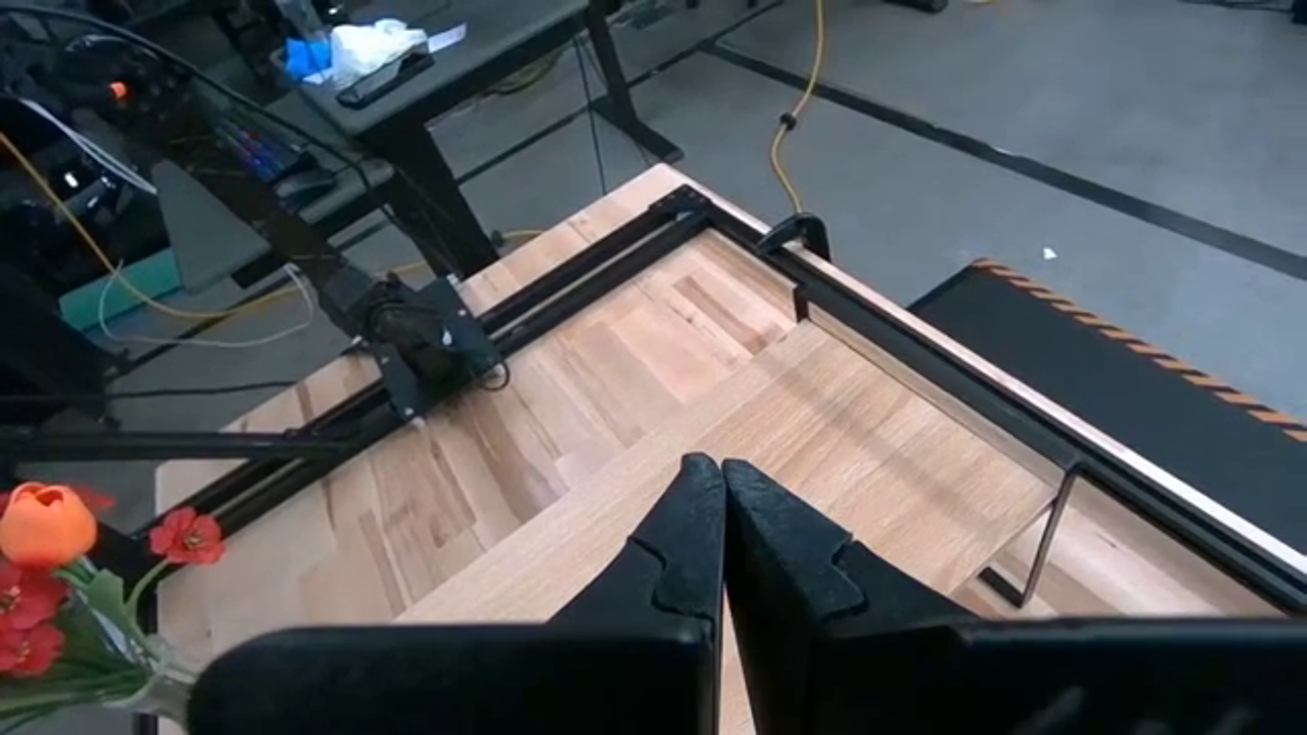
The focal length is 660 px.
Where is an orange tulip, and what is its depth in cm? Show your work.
Location: (47, 523)
Edges: (49, 486), (49, 566)
Span in pixels = 566 - 486 = 80 px
Physical span ≈ 3.8 cm
Depth = focal length × physical span / span in pixels = 660 × 3.8 / 80 = 31.4 cm
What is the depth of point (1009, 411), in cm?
48.9
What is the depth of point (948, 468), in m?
0.372
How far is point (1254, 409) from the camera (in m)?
1.397
